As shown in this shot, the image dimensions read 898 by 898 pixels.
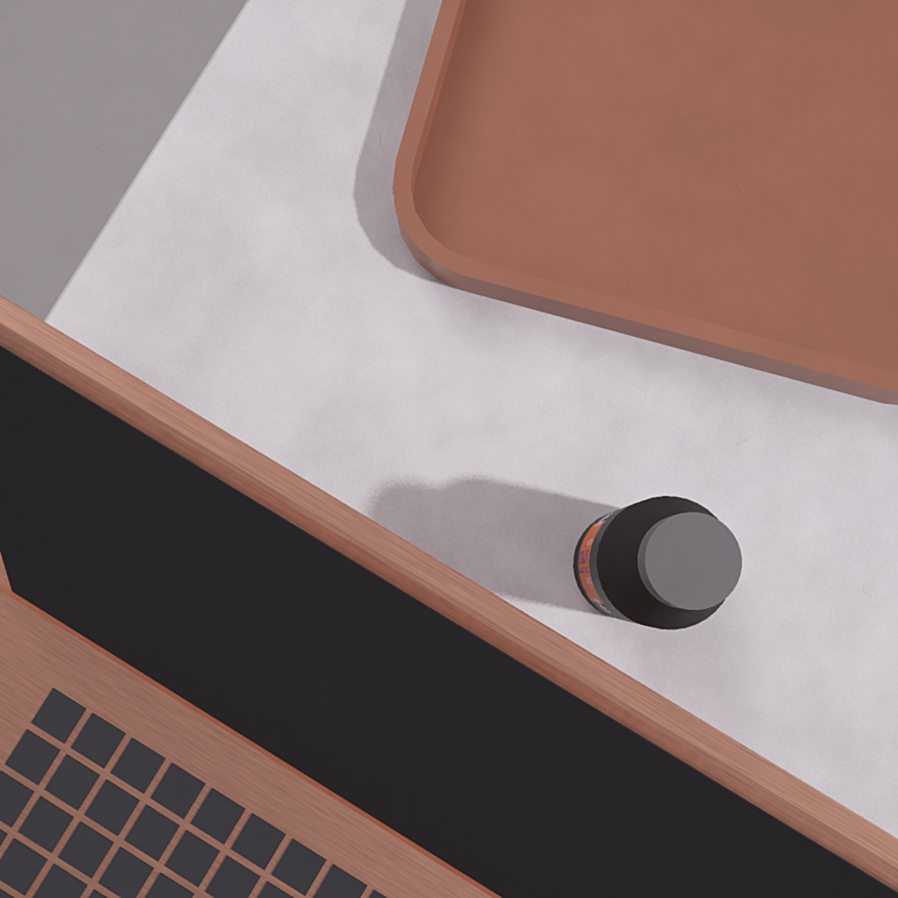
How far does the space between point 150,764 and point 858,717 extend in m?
0.290

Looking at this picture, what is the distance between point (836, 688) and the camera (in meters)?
0.450

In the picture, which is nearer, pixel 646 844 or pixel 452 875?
pixel 646 844

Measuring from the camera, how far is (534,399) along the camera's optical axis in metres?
0.464

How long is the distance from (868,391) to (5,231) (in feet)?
3.224

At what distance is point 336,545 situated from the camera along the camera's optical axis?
0.855 feet

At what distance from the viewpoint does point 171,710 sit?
437 mm

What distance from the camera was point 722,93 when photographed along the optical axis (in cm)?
47.7

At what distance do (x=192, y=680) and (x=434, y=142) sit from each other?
24.8 centimetres

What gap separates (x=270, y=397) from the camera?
464 millimetres

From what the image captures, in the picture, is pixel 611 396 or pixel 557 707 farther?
pixel 611 396

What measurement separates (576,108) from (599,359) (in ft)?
0.368

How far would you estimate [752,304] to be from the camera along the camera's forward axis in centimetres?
46.6

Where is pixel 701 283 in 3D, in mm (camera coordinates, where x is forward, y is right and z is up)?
(467, 109, 71)

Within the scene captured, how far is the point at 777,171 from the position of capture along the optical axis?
0.473 meters

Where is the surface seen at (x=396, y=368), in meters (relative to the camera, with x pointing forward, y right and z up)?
(0.465, -0.023, 0.035)

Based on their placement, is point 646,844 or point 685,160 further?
point 685,160
